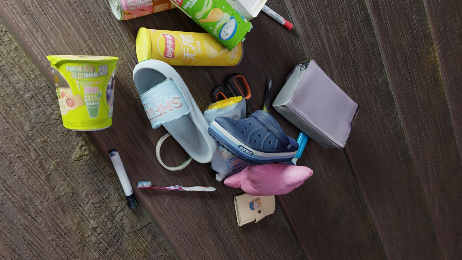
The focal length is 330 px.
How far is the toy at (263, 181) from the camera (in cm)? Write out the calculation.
Edge pixels: (223, 181), (311, 175)
Real size across the line of sight ≈ 19.5 cm
Size in pixels = sqrt((311 - 223)^2 + (181 - 175)^2) = 88 px
Distance from the camera = focal length * real size / size in pixels = 330 * 19.5 / 88 = 73.1 cm
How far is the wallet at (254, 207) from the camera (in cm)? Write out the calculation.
Edge pixels: (235, 209), (275, 209)
Real size across the line of sight ≈ 10.3 cm
Size in pixels = 275 - 235 = 40 px
Distance from the camera = focal length * real size / size in pixels = 330 * 10.3 / 40 = 85.0 cm
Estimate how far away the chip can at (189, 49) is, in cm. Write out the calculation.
Edge pixels: (135, 44), (243, 53)
Real size across the line of sight ≈ 22.2 cm
Size in pixels = sqrt((243 - 135)^2 + (53 - 44)^2) = 108 px
Distance from the camera = focal length * real size / size in pixels = 330 * 22.2 / 108 = 67.8 cm
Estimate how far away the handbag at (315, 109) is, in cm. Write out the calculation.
Edge pixels: (286, 79), (351, 130)
Real size across the line of sight ≈ 21.2 cm
Size in pixels = sqrt((351 - 286)^2 + (130 - 79)^2) = 83 px
Distance from the camera = focal length * real size / size in pixels = 330 * 21.2 / 83 = 84.3 cm
